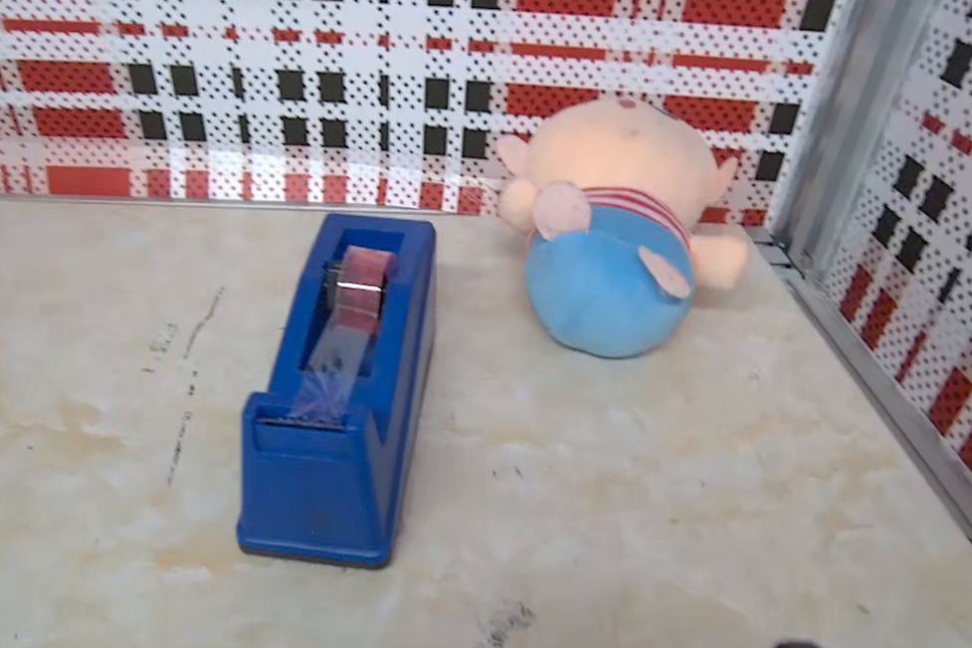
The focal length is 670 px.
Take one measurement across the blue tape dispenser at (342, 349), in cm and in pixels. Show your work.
Physical size ~ 15.0 cm
Edge pixels: (303, 558), (368, 217)
Size in pixels = sqrt((368 - 303)**2 + (558 - 217)**2) = 347 px
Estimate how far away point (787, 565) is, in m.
0.285
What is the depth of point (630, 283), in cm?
33.0
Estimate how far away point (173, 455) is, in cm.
31.1
